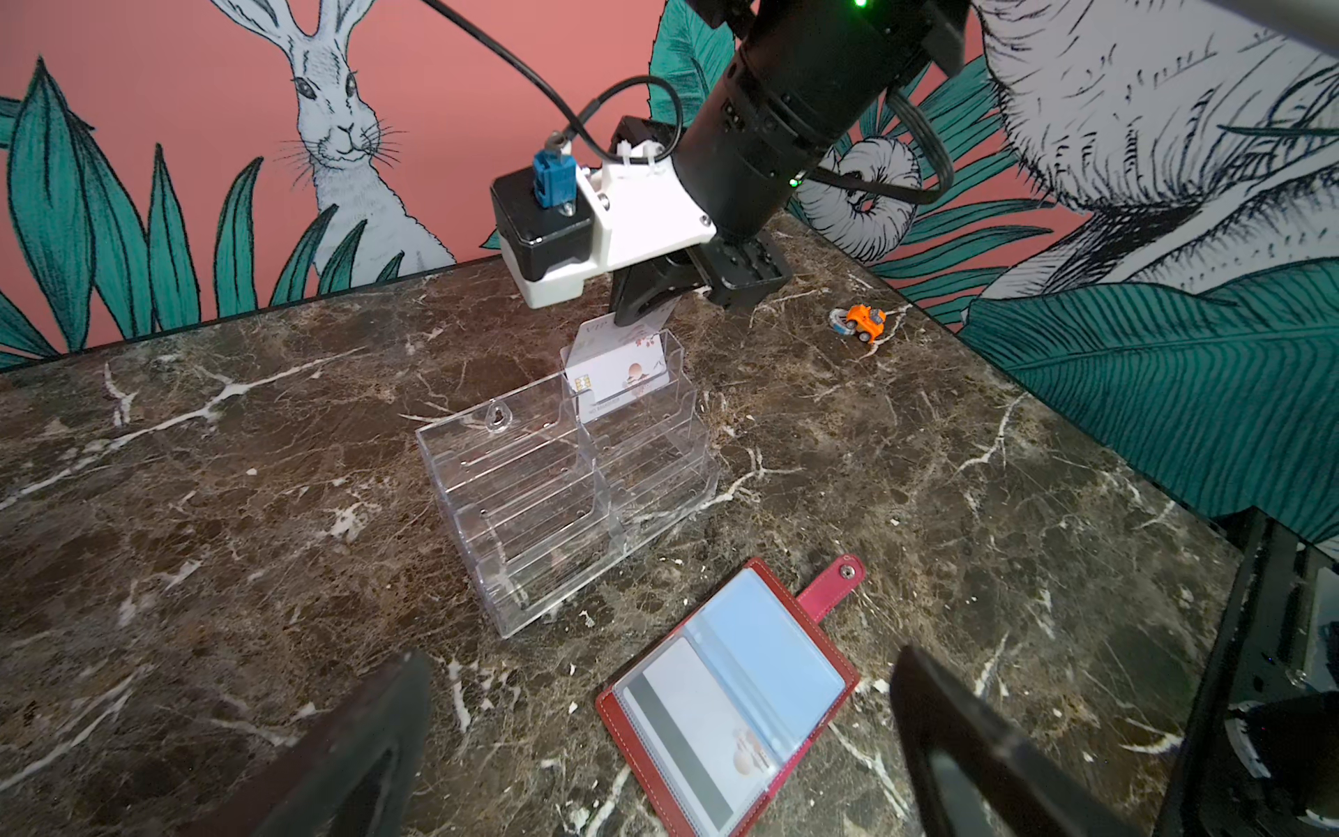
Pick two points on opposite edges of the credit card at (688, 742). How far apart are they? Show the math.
Real span ≈ 5.6 cm
Edge pixels: (660, 764), (736, 708)
Span in the image = √((736 - 660)² + (764 - 708)²) = 94 px
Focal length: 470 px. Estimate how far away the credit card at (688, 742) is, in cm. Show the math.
Distance from the camera = focal length × real span / span in the image = 470 × 5.6 / 94 = 28.0 cm
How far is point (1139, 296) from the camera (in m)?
0.542
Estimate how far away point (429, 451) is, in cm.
27.9
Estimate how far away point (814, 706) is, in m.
0.312
